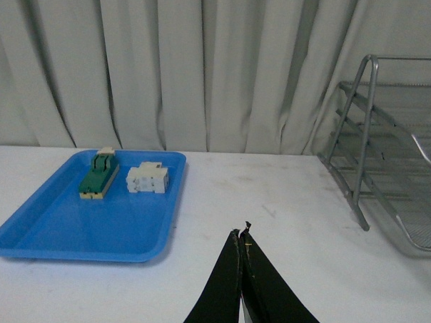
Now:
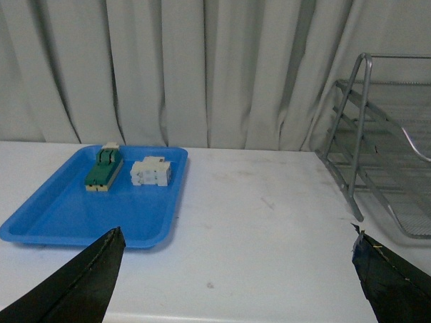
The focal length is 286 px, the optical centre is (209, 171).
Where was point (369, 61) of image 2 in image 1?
[375, 63]
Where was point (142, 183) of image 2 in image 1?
[138, 190]
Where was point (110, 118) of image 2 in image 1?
[106, 122]
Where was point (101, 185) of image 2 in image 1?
[96, 193]
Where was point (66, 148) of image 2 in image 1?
[61, 153]
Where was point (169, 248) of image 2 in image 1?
[166, 261]
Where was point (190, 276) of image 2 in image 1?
[188, 292]
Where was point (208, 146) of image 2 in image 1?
[207, 150]
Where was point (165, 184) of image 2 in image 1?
[162, 191]
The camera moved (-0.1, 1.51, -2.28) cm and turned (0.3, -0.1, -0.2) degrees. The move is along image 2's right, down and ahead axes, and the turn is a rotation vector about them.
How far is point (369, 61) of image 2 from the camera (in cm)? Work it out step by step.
Same point in image 1: (375, 63)
Lens distortion: small
Without the rotation = (375, 63) rotated by (-0.3, 0.1, 0.2) degrees = (376, 65)
Disparity in x = 376 − 369 = 7 px, too small to triangulate
Depth ≈ 48.3 cm
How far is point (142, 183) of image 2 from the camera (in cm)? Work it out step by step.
Same point in image 1: (138, 190)
Lens distortion: small
Without the rotation = (138, 190) rotated by (-0.3, 0.1, 0.2) degrees = (138, 191)
Disparity in y = 191 − 183 = 8 px, too small to triangulate
Depth ≈ 59.3 cm
